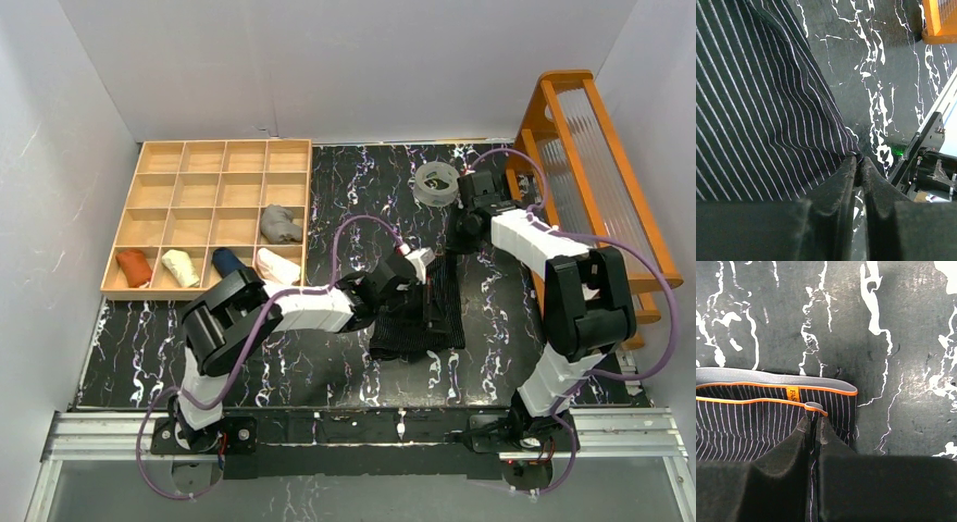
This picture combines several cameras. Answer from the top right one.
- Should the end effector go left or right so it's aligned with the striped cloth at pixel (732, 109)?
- From what I can see, left.
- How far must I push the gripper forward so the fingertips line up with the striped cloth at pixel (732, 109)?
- Roughly 0.7 in.
